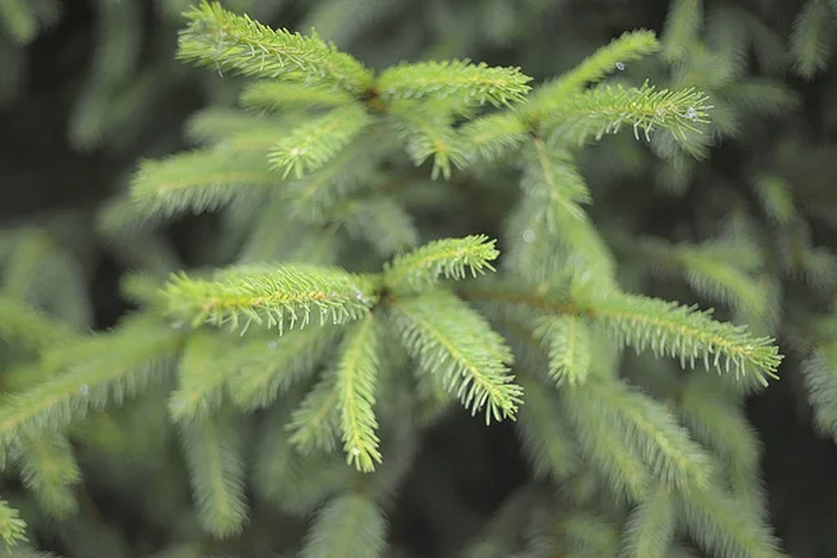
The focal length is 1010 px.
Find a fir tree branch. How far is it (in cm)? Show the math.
Position in the image: (657, 329)
Endpoints: (459, 290), (780, 360)
Apparent size = √((780 - 459)² + (360 - 290)²) = 329 px
True size ≈ 12.0 cm
Depth = focal length × true size / apparent size = 1010 × 12.0 / 329 = 36.8 cm
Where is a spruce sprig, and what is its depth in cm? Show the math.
Position in the image: (271, 296)
Endpoints: (168, 299), (374, 293)
Apparent size = √((374 - 168)² + (299 - 293)²) = 206 px
True size ≈ 6.7 cm
Depth = focal length × true size / apparent size = 1010 × 6.7 / 206 = 32.8 cm
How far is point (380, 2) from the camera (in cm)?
48.8
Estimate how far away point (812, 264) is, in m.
0.463
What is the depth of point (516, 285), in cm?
42.6
